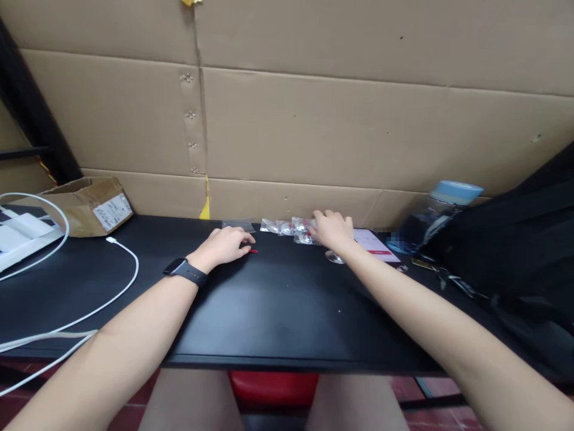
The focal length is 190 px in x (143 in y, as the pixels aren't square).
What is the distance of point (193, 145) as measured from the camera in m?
0.39

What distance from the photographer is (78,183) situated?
368 mm

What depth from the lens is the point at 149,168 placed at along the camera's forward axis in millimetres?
412

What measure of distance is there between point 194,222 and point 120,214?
7.60 inches

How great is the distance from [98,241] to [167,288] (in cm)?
30.3

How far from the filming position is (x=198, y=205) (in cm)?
50.8

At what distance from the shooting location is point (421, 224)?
542 mm

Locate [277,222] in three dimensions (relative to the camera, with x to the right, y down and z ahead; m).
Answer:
(-0.030, 0.028, 0.555)

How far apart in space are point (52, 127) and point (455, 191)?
0.86 metres

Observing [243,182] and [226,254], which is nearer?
[226,254]

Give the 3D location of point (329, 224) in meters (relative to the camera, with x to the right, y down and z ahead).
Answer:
(0.092, 0.026, 0.448)

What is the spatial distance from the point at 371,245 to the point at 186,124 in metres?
0.60

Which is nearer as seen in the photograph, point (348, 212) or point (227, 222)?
point (227, 222)

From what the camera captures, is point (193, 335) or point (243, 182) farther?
point (243, 182)

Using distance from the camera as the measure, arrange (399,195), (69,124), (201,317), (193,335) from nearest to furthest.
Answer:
(193,335), (201,317), (69,124), (399,195)

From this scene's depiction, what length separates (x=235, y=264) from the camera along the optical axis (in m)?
0.41

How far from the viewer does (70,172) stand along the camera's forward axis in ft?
1.22

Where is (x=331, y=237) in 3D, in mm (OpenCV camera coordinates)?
(92, 63, 426)

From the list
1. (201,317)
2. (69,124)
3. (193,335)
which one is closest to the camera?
(193,335)

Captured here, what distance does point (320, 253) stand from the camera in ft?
1.63

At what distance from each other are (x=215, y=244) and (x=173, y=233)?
1.075 feet

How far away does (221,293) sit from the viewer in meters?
0.33

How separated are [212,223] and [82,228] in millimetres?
308
